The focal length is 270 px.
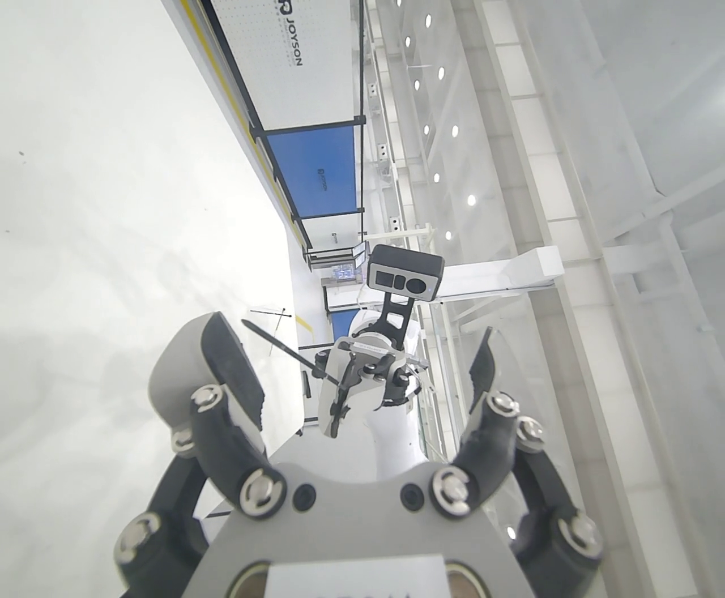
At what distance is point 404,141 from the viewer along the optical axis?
5.499 m

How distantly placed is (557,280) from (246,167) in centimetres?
408.1

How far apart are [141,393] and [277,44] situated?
2292 mm

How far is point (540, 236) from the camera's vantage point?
12.352 feet

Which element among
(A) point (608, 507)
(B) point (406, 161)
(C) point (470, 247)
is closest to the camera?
(A) point (608, 507)

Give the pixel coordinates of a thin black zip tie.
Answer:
(282, 348)

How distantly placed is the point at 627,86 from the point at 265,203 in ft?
13.677

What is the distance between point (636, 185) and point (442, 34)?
167.50 inches

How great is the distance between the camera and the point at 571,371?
3.265 m

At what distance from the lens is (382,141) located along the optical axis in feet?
17.559

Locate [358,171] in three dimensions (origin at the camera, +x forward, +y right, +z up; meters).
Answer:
(2.722, -0.002, 1.542)

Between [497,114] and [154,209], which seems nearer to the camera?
[154,209]

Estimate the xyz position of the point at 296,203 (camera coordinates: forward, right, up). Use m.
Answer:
(3.082, -0.748, 1.362)

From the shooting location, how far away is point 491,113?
3.943 metres

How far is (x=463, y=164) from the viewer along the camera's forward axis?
4506 millimetres

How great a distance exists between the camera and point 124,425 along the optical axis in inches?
7.41

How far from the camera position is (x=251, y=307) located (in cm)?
46.4

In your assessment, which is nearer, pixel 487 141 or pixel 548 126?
pixel 548 126
